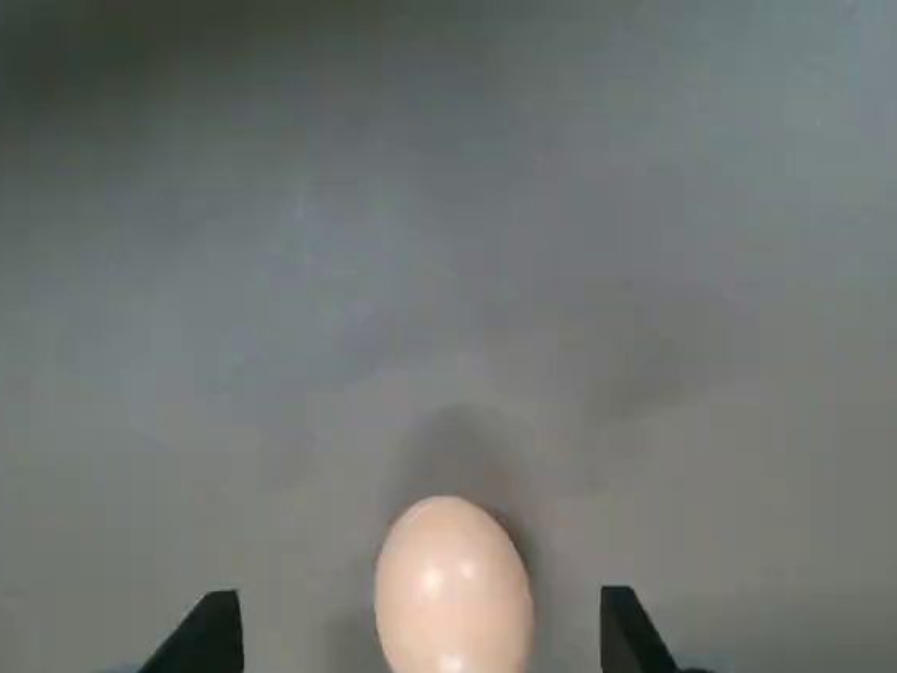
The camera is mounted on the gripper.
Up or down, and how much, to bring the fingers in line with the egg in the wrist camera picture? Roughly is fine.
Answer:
Up: 5 mm
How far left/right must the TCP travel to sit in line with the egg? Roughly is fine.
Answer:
Right: 7 mm
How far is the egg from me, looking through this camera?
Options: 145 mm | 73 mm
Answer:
145 mm
